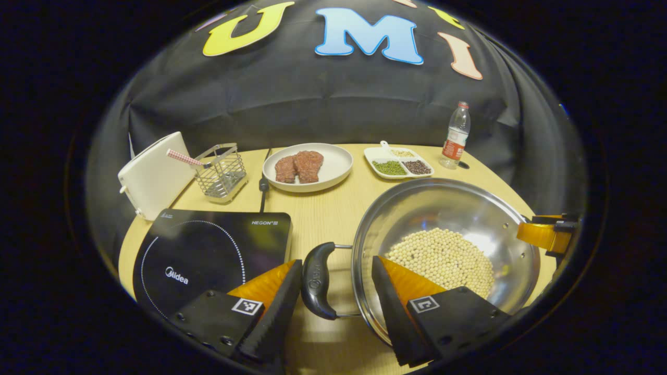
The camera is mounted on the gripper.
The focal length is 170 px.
In this image, the depth of the point at (266, 90) is roughly 15.8 in.
From the lens, the point at (363, 195) is about 13.0 in away.
The point at (261, 75) lies at roughly 14.3 in from the camera.
Checking the point at (408, 121) against the point at (300, 241), the one with less depth is the point at (300, 241).
